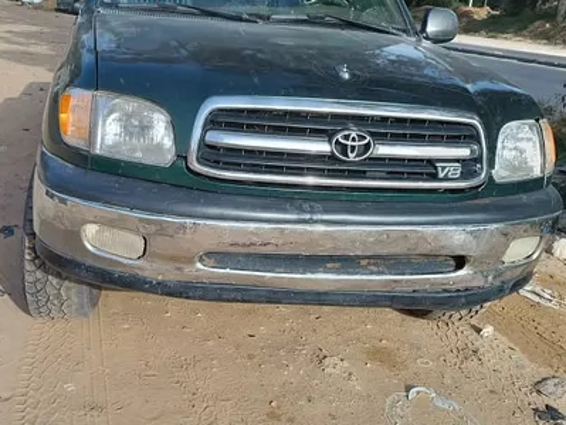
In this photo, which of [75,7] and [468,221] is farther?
[75,7]

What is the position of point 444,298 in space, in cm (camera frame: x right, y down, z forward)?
(60, 32, 264)

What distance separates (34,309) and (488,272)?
1875mm

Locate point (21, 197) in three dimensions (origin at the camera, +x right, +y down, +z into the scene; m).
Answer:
(-1.78, -0.10, 4.52)

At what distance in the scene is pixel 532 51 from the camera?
24100mm

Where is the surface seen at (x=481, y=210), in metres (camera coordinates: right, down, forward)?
(0.72, -0.01, 2.56)

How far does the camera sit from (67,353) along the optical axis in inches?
110

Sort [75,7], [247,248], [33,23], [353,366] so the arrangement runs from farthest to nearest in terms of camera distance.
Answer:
[33,23] > [75,7] > [353,366] > [247,248]

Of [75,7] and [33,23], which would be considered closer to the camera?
[75,7]

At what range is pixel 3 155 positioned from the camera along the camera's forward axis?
5.53m

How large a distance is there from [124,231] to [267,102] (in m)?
0.66

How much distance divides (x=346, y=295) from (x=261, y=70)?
0.87m

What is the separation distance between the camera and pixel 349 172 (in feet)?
8.05

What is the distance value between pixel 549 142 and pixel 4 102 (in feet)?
21.8

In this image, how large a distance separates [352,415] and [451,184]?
0.95 metres

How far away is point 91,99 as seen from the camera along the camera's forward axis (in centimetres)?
236

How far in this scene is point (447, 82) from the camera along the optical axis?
2.72 metres

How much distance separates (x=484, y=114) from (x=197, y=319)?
1.57 metres

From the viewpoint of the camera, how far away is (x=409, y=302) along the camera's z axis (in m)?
2.60

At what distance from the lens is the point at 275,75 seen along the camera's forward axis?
2.45m

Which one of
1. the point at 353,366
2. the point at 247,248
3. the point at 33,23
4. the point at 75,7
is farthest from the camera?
the point at 33,23

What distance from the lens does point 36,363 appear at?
270 centimetres

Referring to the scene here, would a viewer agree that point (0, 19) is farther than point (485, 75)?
Yes
